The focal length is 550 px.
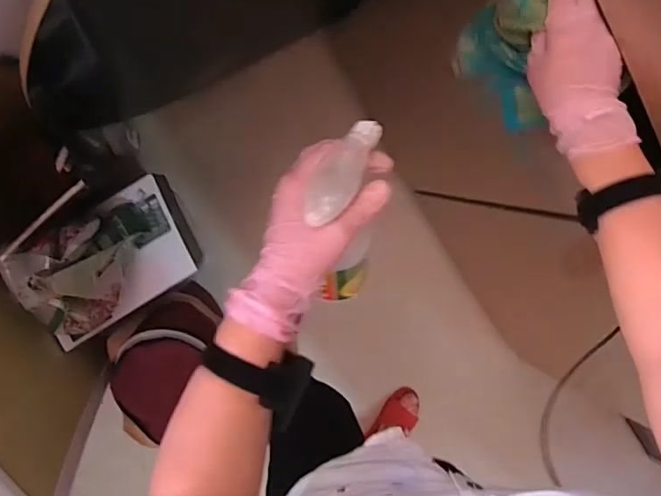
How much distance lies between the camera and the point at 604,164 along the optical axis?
37.6cm

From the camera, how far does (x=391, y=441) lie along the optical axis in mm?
547

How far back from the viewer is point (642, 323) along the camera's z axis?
13.27 inches

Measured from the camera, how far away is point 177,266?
835 millimetres

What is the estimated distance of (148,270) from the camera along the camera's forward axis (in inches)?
32.98

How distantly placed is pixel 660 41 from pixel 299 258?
321 mm

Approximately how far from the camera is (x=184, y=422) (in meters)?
0.388

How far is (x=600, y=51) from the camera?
0.378m

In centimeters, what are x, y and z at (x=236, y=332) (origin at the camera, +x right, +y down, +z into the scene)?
(-7.2, 6.1, 39.6)

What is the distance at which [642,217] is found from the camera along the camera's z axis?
0.348 metres

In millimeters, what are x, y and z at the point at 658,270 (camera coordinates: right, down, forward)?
(225, 20, 329)

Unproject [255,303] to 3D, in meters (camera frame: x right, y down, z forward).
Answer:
(-0.056, 0.040, 0.396)

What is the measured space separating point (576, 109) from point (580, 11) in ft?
0.274

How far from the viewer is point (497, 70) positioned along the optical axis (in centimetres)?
48.2
